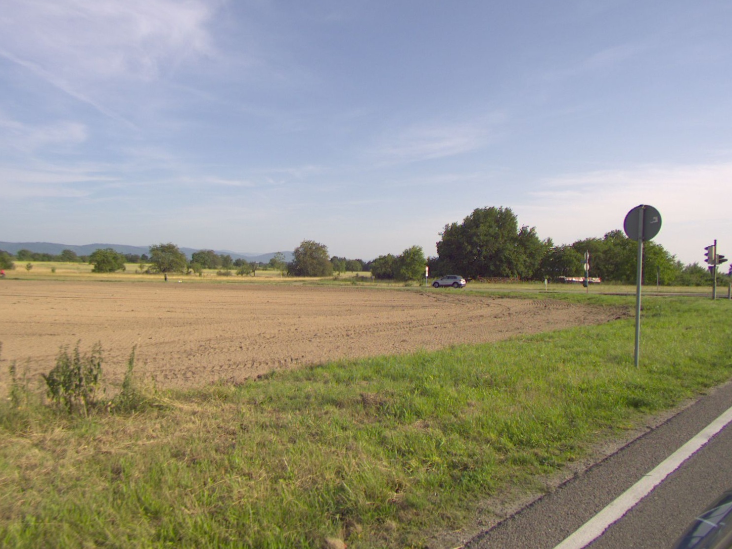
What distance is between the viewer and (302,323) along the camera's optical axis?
17.5 meters

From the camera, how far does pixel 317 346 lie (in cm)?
1253

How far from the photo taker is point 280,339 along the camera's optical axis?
43.8 feet

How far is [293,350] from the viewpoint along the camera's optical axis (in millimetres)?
11896

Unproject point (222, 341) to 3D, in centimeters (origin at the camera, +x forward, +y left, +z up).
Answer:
(1266, 380, -171)

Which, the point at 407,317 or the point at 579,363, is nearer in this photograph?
the point at 579,363

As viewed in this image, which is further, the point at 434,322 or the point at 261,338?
the point at 434,322

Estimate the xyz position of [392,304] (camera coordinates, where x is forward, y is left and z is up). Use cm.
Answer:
(2882, -148, -168)

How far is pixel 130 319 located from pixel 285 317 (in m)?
6.06

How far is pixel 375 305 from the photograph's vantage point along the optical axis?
27635mm

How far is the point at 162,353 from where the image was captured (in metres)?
10.9

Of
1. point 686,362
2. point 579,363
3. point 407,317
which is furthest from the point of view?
point 407,317

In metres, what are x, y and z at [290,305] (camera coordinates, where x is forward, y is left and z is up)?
(26.73, 4.17, -1.67)

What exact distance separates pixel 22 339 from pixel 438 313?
16390 millimetres

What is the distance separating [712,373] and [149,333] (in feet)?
44.1

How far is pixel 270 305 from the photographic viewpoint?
26581mm

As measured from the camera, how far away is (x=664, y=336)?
11841 mm

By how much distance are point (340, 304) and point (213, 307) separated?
23.0 feet

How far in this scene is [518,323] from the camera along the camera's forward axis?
19.3 metres

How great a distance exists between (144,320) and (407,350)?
11.6 metres

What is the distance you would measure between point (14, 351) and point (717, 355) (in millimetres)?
14814

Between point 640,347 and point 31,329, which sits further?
point 31,329

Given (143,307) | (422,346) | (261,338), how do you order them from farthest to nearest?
(143,307) → (261,338) → (422,346)
